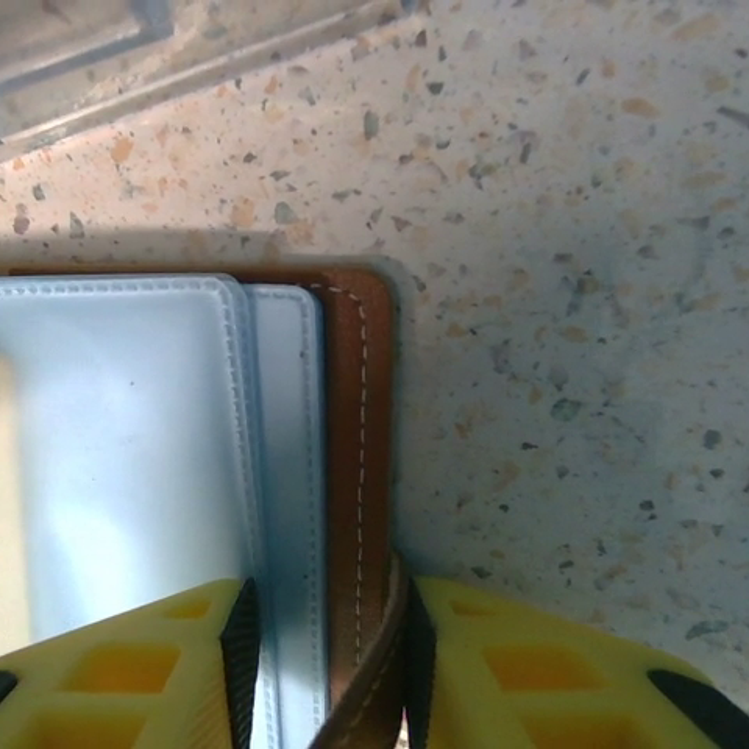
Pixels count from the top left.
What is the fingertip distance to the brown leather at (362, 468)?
0.9 inches

